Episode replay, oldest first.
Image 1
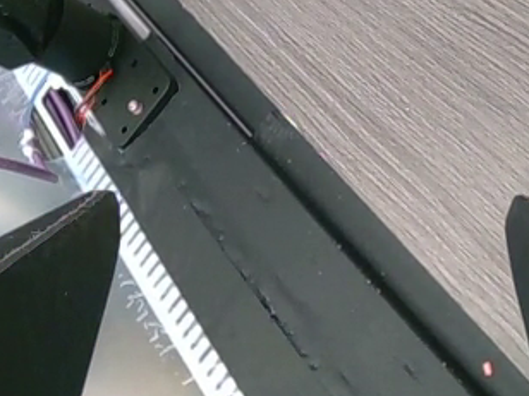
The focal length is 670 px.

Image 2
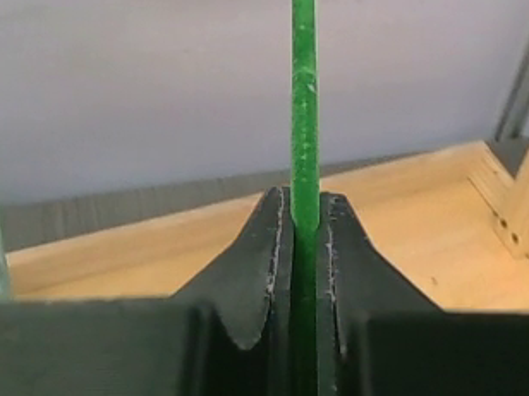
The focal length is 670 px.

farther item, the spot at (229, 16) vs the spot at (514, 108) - The spot at (514, 108).
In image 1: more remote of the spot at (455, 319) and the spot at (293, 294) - The spot at (293, 294).
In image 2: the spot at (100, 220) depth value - 76 centimetres.
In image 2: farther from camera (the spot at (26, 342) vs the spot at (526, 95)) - The spot at (526, 95).
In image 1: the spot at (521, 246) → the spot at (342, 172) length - 27 centimetres.
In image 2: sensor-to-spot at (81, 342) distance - 4 centimetres.
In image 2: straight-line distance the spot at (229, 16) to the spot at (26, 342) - 66 centimetres.
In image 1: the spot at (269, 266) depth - 42 centimetres.
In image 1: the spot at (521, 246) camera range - 14 centimetres.
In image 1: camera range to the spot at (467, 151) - 36 centimetres.
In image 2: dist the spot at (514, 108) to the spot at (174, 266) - 49 centimetres.
